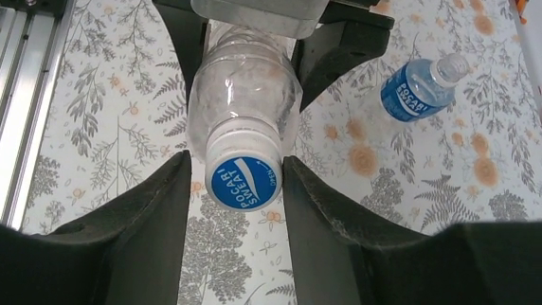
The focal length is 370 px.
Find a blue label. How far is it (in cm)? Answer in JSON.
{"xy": [243, 181], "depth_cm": 14.1}
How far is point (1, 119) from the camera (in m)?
0.390
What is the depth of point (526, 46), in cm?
64.4
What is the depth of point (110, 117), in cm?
41.9
